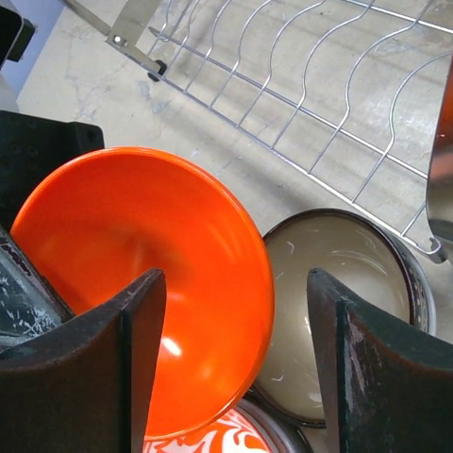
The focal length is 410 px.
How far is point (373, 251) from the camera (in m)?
0.213
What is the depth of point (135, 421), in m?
0.104
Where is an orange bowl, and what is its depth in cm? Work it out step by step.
Pixel: (128, 212)
Opposite edges: (84, 155), (242, 395)
Size in the image = √((242 − 84)² + (395 − 155)²) = 287 px
Real size ≈ 10.7 cm
Depth = focal length × real size / size in the image = 410 × 10.7 / 287 = 15.3 cm
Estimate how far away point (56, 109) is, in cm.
56.9
